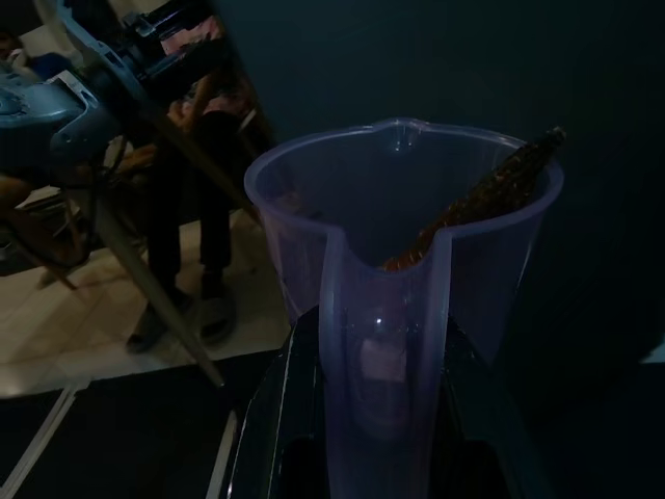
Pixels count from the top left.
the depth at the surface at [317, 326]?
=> Approximately 7.8cm
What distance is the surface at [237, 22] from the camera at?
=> Approximately 41.8cm
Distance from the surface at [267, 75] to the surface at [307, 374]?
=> Approximately 44.5cm
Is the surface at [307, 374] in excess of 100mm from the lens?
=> No
